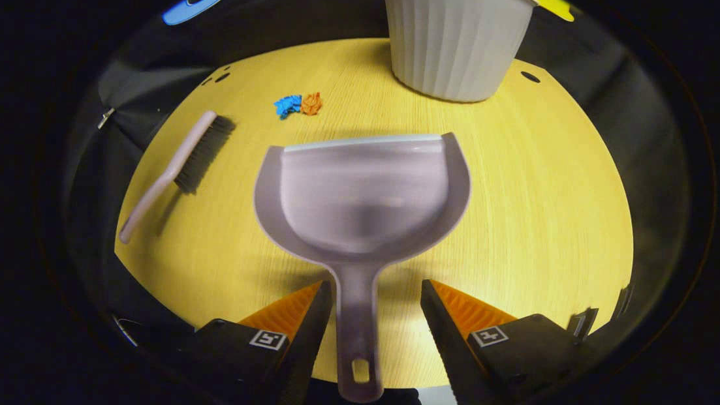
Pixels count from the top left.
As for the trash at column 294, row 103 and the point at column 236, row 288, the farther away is the trash at column 294, row 103.
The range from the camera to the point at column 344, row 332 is 0.12 metres.
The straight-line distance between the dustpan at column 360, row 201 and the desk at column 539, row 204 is 0.22 metres.
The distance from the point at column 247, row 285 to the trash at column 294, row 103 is 0.29 metres.
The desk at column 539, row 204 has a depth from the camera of 0.19 metres.
